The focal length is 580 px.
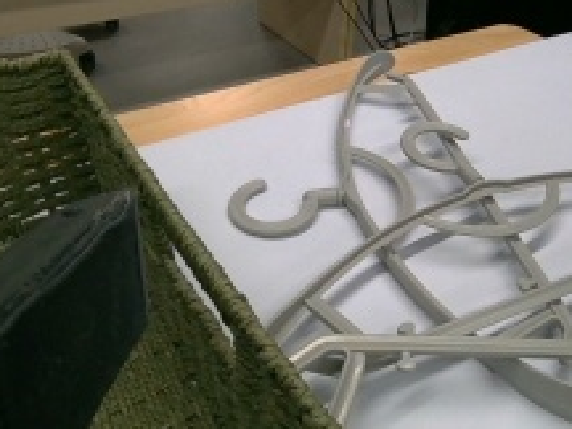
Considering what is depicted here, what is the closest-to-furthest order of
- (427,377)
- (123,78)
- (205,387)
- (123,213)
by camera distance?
(123,213) < (205,387) < (427,377) < (123,78)

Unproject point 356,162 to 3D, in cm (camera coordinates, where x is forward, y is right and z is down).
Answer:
(46.7, 5.8, -4.3)

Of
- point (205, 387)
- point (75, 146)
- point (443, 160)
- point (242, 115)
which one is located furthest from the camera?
point (242, 115)

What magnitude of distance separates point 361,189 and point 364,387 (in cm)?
17.5

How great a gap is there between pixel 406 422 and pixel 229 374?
0.363ft

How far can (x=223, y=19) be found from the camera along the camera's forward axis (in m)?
2.247

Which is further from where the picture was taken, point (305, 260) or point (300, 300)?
point (305, 260)

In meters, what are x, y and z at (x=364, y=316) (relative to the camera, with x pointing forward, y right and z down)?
(0.345, 0.047, 0.061)

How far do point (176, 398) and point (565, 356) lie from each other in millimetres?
205

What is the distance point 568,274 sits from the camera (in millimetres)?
373

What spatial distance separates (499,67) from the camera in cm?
61.8

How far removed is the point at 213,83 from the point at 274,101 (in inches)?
51.30

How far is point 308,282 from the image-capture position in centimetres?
36.6

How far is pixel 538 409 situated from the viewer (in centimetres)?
29.5

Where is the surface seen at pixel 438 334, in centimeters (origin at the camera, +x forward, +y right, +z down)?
(30.9, 8.3, 6.5)

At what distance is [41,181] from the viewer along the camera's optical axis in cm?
38.0

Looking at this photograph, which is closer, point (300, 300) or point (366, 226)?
point (300, 300)

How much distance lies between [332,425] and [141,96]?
1.713m

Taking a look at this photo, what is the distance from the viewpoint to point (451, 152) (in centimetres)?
46.0

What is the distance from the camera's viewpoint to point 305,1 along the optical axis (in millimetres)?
1927

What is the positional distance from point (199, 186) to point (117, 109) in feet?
4.451

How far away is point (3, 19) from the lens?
1342 mm

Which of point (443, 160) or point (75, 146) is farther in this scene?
point (443, 160)
